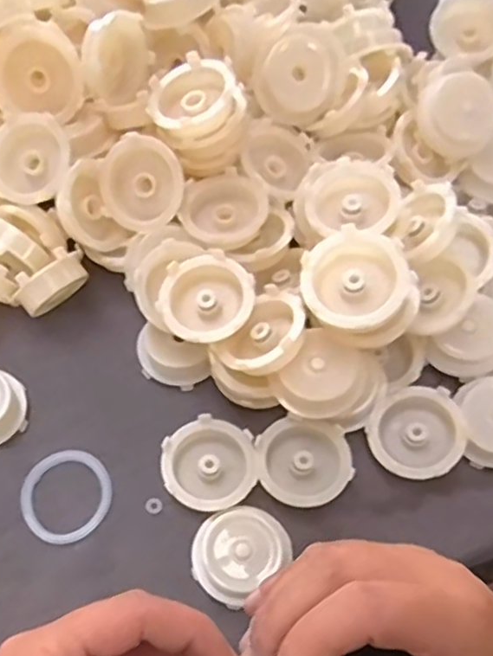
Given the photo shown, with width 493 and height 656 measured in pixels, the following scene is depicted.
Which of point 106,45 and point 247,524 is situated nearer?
point 247,524

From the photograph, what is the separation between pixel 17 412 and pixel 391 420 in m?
0.226

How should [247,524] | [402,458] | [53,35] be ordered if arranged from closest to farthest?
[247,524], [402,458], [53,35]

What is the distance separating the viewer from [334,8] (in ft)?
1.700

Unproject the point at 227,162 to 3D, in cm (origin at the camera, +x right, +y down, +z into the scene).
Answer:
(-1.3, -9.9, 42.3)

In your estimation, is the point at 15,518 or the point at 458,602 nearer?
the point at 458,602

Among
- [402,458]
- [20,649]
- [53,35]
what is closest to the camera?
[20,649]

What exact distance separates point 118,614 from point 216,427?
0.616 feet

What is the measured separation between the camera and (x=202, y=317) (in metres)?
0.386

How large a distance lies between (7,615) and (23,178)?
266mm

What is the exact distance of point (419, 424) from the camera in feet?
1.236

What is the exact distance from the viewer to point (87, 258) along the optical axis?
0.422 meters

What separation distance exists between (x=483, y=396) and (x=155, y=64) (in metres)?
0.304

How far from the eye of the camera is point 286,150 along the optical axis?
0.459 m

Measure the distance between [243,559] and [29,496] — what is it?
0.131 m

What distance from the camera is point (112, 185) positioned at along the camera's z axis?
42.0 centimetres

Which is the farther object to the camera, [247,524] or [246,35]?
[246,35]

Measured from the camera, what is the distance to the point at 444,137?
454 millimetres

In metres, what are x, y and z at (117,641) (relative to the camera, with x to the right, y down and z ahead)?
(-0.041, 0.100, 0.191)

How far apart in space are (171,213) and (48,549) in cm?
21.5

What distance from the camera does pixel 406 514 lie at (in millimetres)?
367

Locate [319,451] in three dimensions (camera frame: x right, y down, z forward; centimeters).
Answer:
(4.3, 7.5, 38.0)

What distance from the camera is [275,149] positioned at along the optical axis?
45.7 cm
